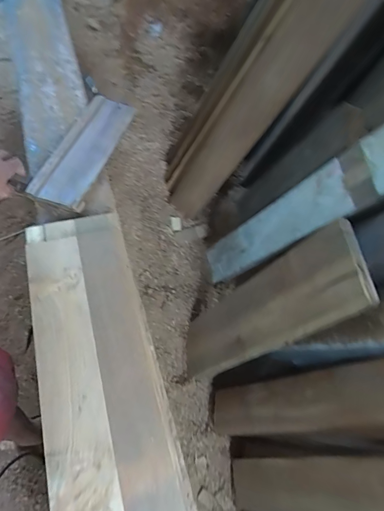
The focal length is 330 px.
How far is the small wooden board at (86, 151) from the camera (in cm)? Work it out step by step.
Opposite edges: (115, 101), (48, 201)
Physical span: about 29.6 cm
Span in the image = sqrt((115 - 48)^2 + (201 - 101)^2) = 120 px
Depth = focal length * physical span / span in the image = 330 * 29.6 / 120 = 81.4 cm
